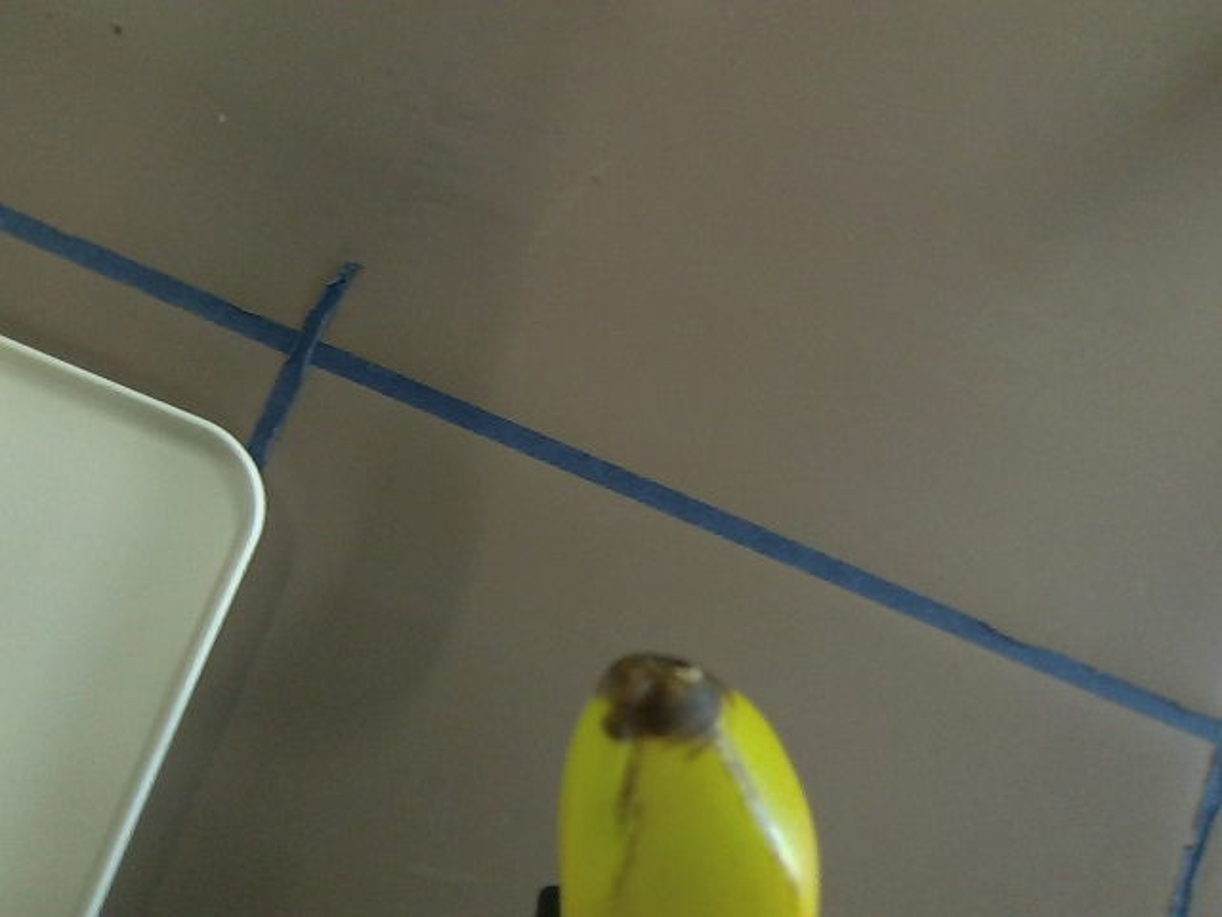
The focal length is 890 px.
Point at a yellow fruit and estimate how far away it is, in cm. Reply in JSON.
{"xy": [684, 812], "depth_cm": 14.2}
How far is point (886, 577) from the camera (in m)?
0.357
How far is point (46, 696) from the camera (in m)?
0.324
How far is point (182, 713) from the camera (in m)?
0.328
